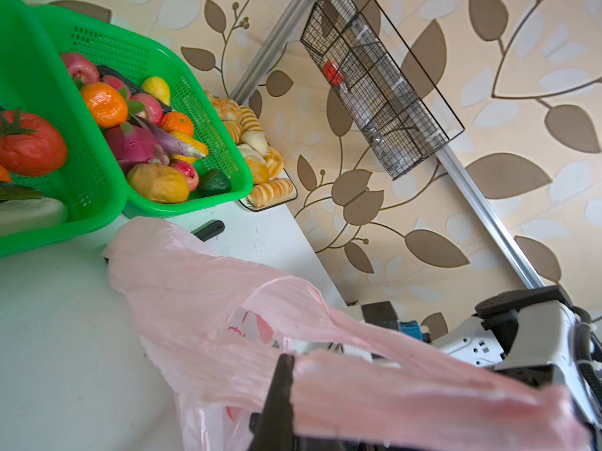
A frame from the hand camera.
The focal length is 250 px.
The distance from the camera to the spot at (411, 247) comes out to 681 millimeters.
Depth comparison of the spot at (595, 68) and the spot at (292, 206): the farther is the spot at (292, 206).
The depth of the spot at (516, 104) is 516 millimeters.
The segment joining the spot at (120, 192) and the spot at (516, 104) has a length of 722 millimeters.
Looking through the camera, the spot at (120, 192) is about 319 millimeters away.
Measured from the camera, the spot at (180, 68) is 560 millimeters away.
From where the picture was taken, the spot at (357, 48) is about 602 millimeters away.
